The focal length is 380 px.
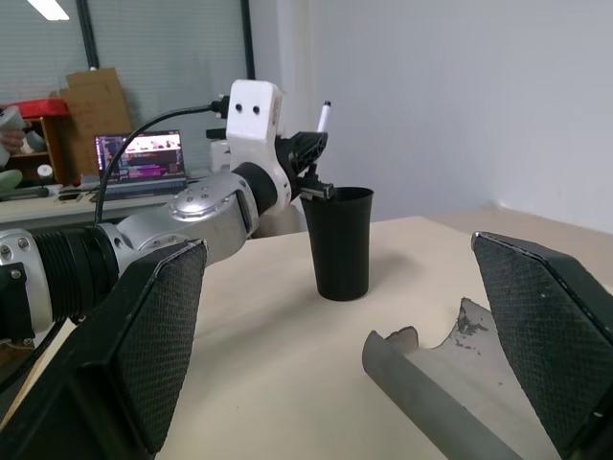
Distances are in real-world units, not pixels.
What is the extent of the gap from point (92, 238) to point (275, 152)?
156 millimetres

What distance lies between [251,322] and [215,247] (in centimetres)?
13.5

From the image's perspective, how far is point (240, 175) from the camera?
311mm

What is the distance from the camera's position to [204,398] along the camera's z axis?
284 mm

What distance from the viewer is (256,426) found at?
254 mm

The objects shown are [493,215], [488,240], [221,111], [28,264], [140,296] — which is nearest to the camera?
[140,296]

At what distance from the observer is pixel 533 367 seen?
0.246ft

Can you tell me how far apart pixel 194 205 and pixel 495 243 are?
0.223m

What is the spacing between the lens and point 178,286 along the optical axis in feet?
0.264

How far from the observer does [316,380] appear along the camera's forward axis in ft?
0.973

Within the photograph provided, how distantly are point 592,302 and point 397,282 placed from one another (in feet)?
1.346

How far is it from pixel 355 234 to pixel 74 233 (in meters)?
0.261

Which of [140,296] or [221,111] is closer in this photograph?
[140,296]

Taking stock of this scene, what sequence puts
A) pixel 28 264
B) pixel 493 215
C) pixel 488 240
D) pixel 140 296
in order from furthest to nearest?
pixel 493 215
pixel 28 264
pixel 488 240
pixel 140 296

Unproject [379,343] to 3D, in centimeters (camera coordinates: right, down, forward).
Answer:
(5.8, 8.7, 28.6)

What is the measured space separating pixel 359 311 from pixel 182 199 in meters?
0.220

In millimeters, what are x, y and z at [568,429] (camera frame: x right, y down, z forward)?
(47, 35, 66)

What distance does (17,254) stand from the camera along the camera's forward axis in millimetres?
207

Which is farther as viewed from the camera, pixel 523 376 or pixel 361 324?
pixel 361 324

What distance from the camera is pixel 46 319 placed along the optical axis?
0.212m

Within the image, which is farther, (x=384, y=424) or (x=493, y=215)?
(x=493, y=215)

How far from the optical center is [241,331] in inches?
14.67

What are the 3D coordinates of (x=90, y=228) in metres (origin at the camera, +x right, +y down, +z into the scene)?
(-0.141, 0.000, 0.249)
